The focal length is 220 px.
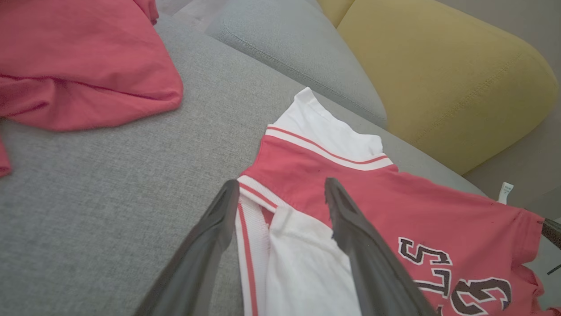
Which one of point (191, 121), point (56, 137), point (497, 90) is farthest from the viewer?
point (497, 90)

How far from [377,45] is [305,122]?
0.89m

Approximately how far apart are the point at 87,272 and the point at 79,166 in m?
0.06

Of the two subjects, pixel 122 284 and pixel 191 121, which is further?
pixel 191 121

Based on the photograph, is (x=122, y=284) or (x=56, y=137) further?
(x=56, y=137)

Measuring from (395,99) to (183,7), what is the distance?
128.2cm

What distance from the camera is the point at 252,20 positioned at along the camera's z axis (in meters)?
0.53

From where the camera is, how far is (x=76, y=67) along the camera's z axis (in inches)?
5.07

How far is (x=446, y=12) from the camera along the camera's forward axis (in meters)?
0.70

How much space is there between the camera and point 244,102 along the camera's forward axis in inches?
9.08

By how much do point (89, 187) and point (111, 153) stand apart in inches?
0.99

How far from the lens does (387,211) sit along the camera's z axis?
212 mm

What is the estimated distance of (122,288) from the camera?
0.10 m

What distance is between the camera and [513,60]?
485 millimetres

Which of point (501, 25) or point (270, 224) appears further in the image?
point (501, 25)

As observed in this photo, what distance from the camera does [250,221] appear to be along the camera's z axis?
5.69 inches

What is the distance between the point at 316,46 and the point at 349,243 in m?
0.64

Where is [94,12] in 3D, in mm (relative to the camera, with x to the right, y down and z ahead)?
(-131, -102, 149)

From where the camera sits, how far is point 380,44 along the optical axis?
0.92 m

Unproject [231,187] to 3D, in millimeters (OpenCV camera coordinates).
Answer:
(-22, 13, 98)

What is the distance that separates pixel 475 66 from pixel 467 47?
75 millimetres

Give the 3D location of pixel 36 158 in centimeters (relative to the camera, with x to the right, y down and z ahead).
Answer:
(-13.0, 0.0, 10.9)

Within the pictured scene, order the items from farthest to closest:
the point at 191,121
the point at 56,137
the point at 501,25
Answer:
the point at 501,25 > the point at 191,121 > the point at 56,137
